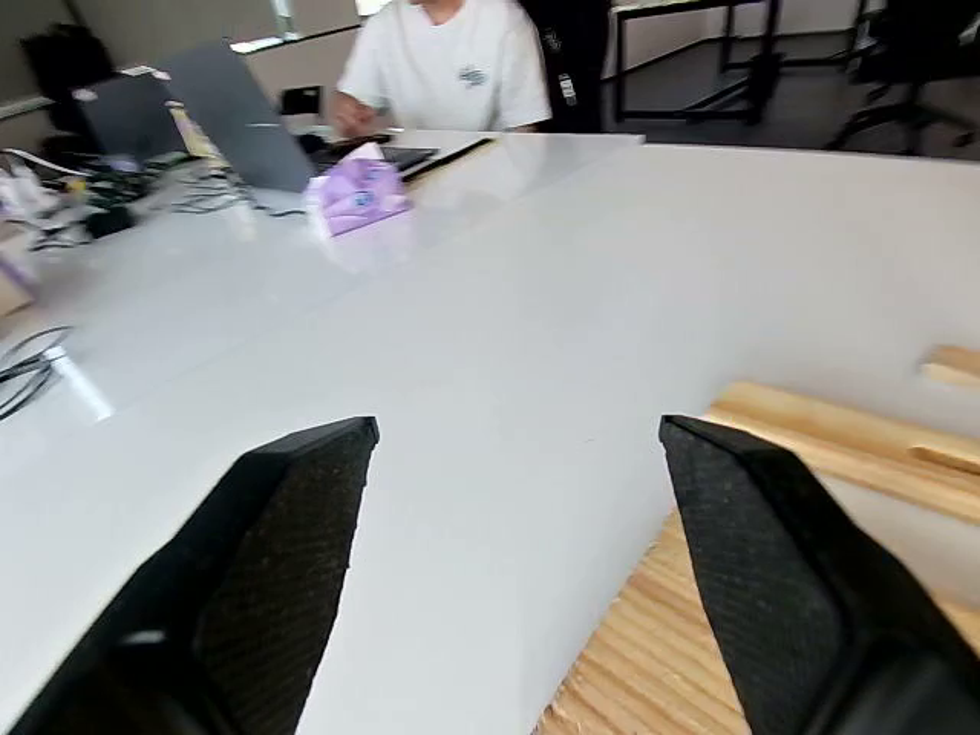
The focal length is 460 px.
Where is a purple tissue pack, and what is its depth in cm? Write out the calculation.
Pixel: (362, 192)
Opposite edges: (307, 208), (399, 173)
Span in pixels = √((399 − 307)² + (208 − 173)²) = 98 px
Real span ≈ 12.9 cm
Distance = focal length × real span / span in pixels = 460 × 12.9 / 98 = 60.6 cm
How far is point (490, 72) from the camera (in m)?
0.933
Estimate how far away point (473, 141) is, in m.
0.855
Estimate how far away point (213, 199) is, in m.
0.882
